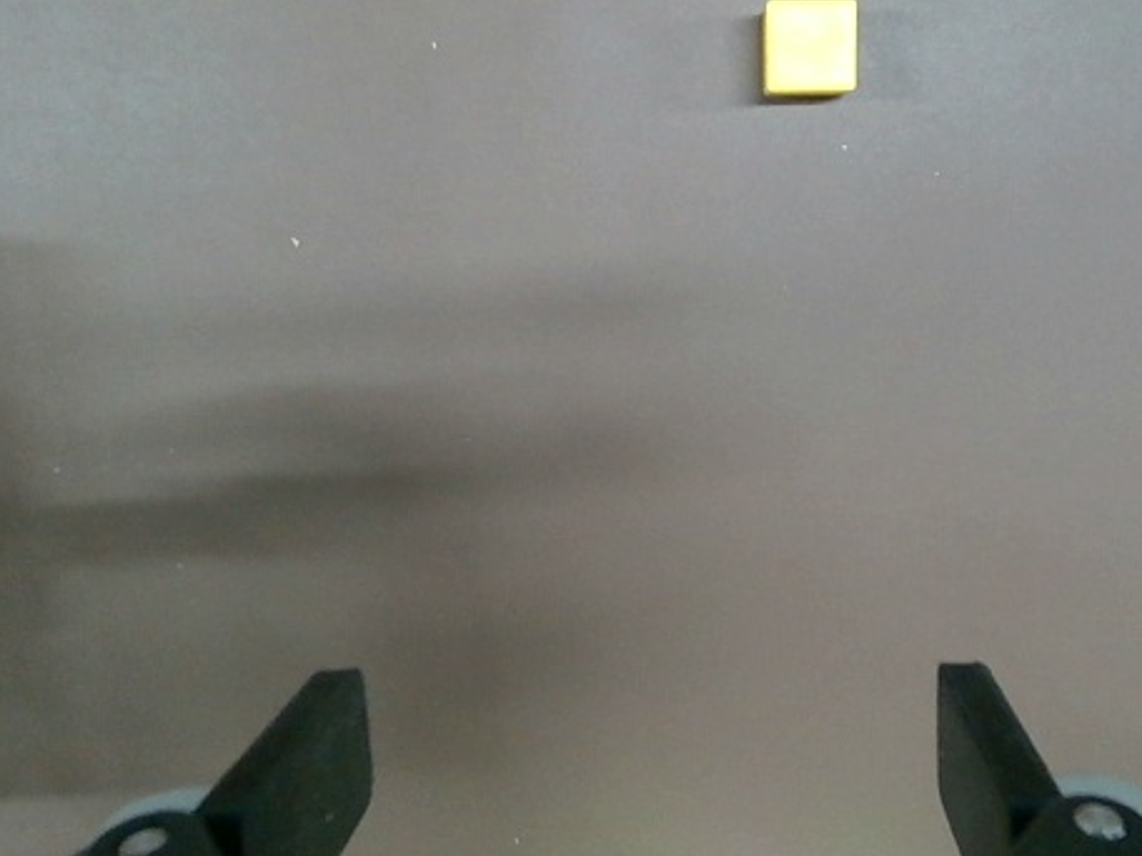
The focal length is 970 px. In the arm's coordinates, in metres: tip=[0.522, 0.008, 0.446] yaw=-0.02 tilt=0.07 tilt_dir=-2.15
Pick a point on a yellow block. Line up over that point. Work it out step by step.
Yellow block: pixel (807, 31)
Going straight down, the gripper lands at: (719, 298)
Gap right in the image ≈ 0.053 m
Gap up in the image ≈ 0.157 m
Image right, in the arm's axes = (cos(yaw), sin(yaw)) = (cos(-0.02), sin(-0.02)) = (1.000, -0.020)
Image up, in the arm's axes = (-sin(yaw), cos(yaw)) = (0.020, 1.000)
Move = gap right × image right + gap up × image up = 0.053 × (1.000, -0.020) + 0.157 × (0.020, 1.000) = (0.056, 0.156) m
Goal = tip + move = (0.522, 0.008) + (0.056, 0.156) = (0.578, 0.164) m
Distance to move = √(0.056² + 0.156²) = 0.166 m
Lined up to begin with (within 0.02 m)? 0.166 ≥ 0.02, so no
